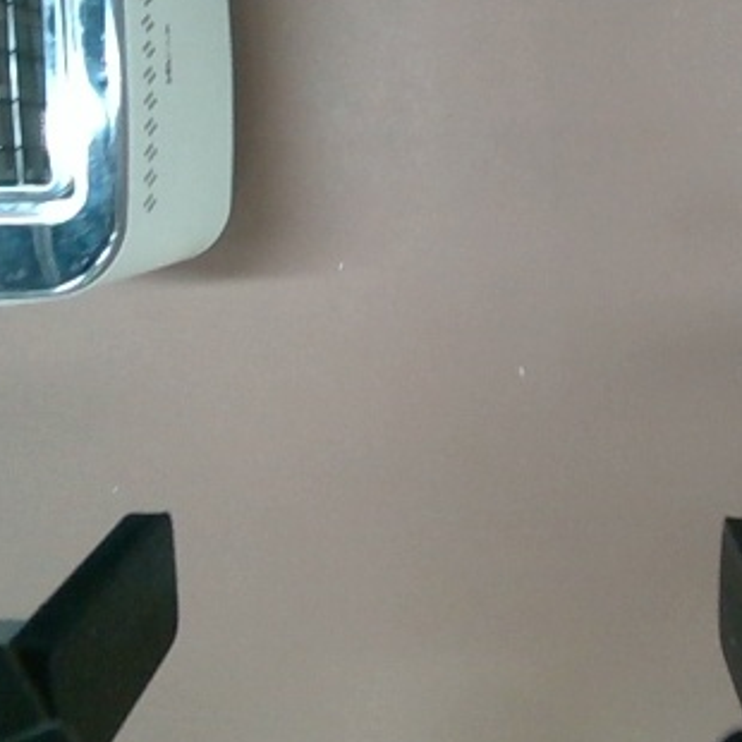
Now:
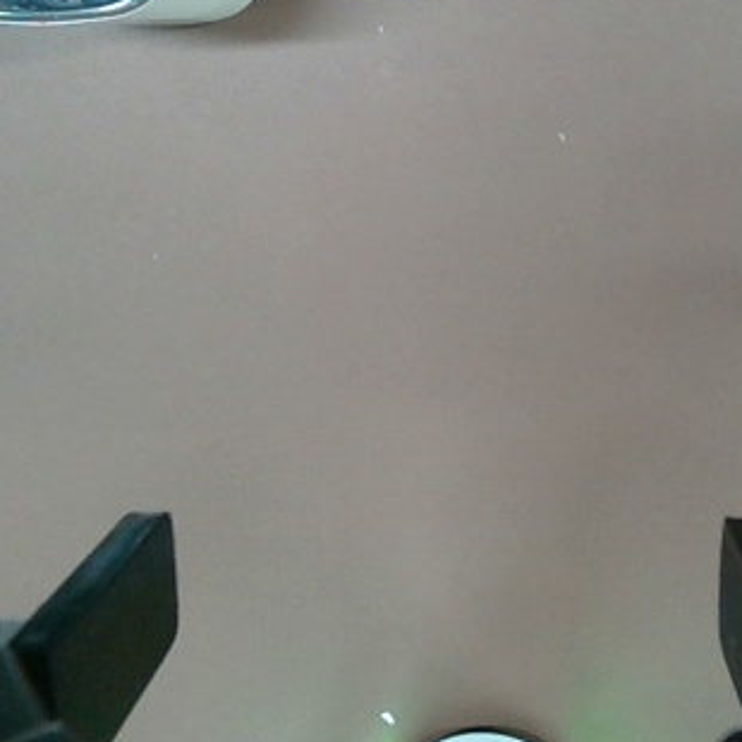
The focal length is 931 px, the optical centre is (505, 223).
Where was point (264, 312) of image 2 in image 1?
[224, 545]
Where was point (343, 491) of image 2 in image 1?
[303, 732]
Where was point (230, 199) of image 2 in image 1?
[192, 432]
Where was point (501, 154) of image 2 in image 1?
[461, 387]
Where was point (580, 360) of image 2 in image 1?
[545, 595]
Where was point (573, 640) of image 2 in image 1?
out of view
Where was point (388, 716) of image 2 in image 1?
out of view
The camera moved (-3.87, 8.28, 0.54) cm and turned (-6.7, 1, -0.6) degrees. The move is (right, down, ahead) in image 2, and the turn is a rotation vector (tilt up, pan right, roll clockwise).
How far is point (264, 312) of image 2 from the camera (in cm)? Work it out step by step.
Match in image 1: (224, 545)
Lens distortion: small
Corrected for the turn = (224, 545) rotated by (6.7, -1, 0.6) degrees = (213, 426)
Disparity in y = 426 − 312 = 114 px
Pixels from centre = 426 − 223 = 203 px
Depth = (focal length × move down − pixels from centre × move ahead) / disparity = (931 × 8.28 − 203 × 0.54) / 114 = (7708.68 − 109.62) / 114 = 7599.06 / 114 = 66.7 cm
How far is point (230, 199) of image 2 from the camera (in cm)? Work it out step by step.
Match in image 1: (192, 432)
Lens distortion: small
Corrected for the turn = (192, 432) rotated by (6.7, -1, 0.6) degrees = (178, 318)
Disparity in y = 318 − 199 = 119 px
Pixels from centre = 318 − 223 = 95 px
Depth = (focal length × move down − pixels from centre × move ahead) / disparity = (931 × 8.28 − 95 × 0.54) / 119 = (7708.68 − 51.3) / 119 = 7657.38 / 119 = 64.3 cm
